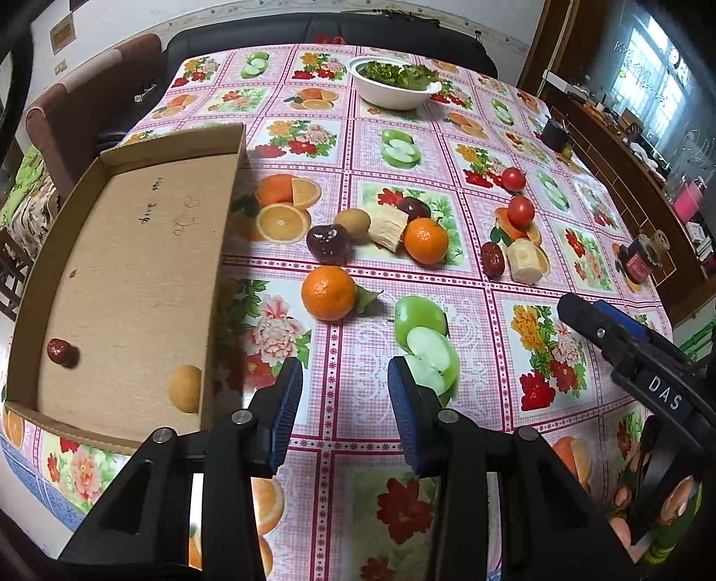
Please tell me the depth of the spot at pixel <347, 125> as seen from the camera. [cm] Number only.
30.5
Compute the depth of the mandarin at <329, 293> in camera coordinates. [cm] Number only.
16.1
At which pixel can you see the box, and how far away, in cm?
<134, 267>, 17.9 cm
Point to any worktop.
<339, 366>
Need the farther of the spot at pixel <313, 416> and the spot at pixel <526, 114> from the camera.
spot at pixel <526, 114>
Is a yellow fruit in the frame? Reply YES or NO.
YES.
